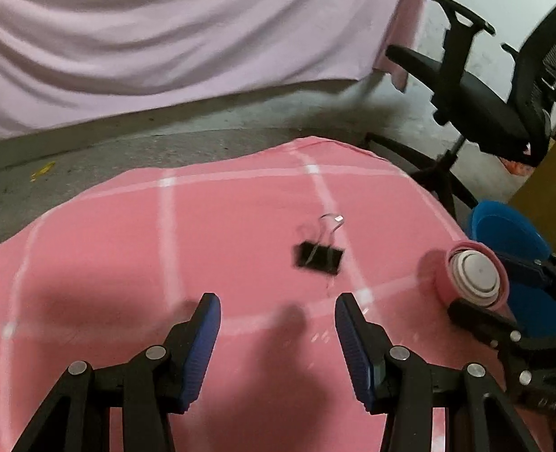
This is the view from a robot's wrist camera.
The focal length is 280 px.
Question: whether the surface at column 127, row 186 is farther from the viewer than the surface at column 158, row 23
Answer: No.

Question: Under 200 centimeters from the camera, the surface at column 127, row 92?
Answer: Yes.

Question: how about the surface at column 122, row 80, is it farther than 100 centimeters from the camera
Answer: No.

Question: Can you estimate how far the surface at column 158, row 23 is from the surface at column 127, row 92 in centimeters?
Answer: It comes to 23.7 centimeters.

Question: Which has the larger distance to the camera, the surface at column 49, row 321 or the surface at column 366, row 272?
Answer: The surface at column 366, row 272 is more distant.

Question: Check: the surface at column 231, row 411 nearer than 18 centimeters to camera?
Answer: Yes.

